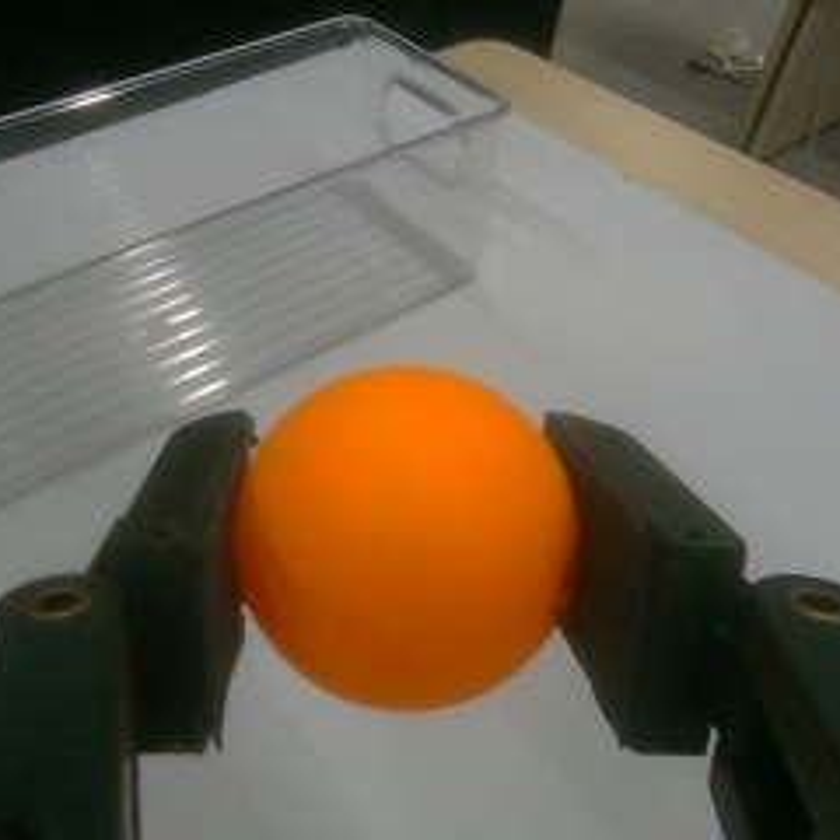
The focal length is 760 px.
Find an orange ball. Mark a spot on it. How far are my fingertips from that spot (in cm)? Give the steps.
Where the fingertips would meet: at (387, 464), depth ≈ 11.2 cm
Orange ball: at (404, 540), depth ≈ 7.2 cm
Ahead = object depth - fingertip depth = 7.2 - 11.2 = -4.0 cm
Right of the fingertips ≈ -0.2 cm
Down from the fingertips ≈ 0.5 cm
Total distance = √(ahead² + right² + down²) = √((-4.0)² + (-0.2)² + 0.5²) = 4.0 cm
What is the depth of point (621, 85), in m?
1.922
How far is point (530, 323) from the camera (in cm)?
29.7
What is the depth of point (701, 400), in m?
0.270
